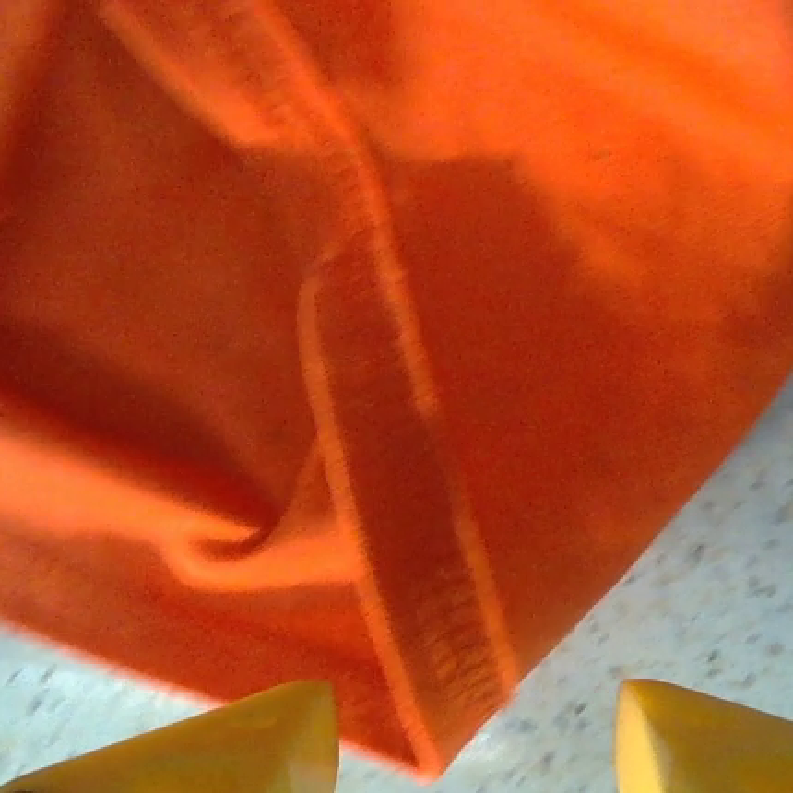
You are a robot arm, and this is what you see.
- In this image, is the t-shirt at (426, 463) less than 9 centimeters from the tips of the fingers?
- yes
